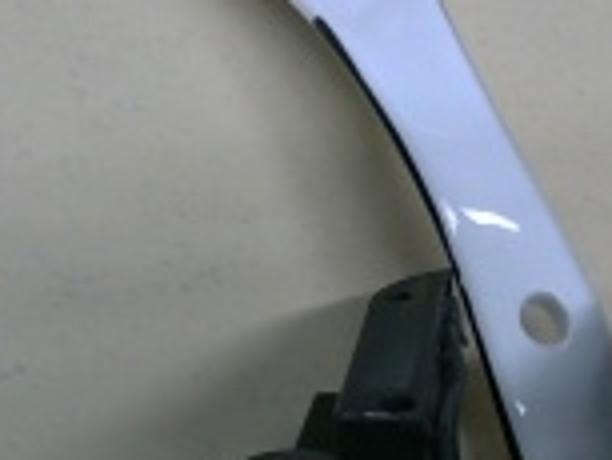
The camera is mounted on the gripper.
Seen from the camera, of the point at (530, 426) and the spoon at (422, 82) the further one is the spoon at (422, 82).
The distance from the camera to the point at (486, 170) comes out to 12 centimeters.
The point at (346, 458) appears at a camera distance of 7 centimeters.
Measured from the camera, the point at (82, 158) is 12 centimeters away.
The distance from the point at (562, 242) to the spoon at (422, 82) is 4 centimeters.
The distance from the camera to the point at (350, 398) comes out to 7 centimeters.
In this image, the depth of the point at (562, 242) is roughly 10 centimeters.
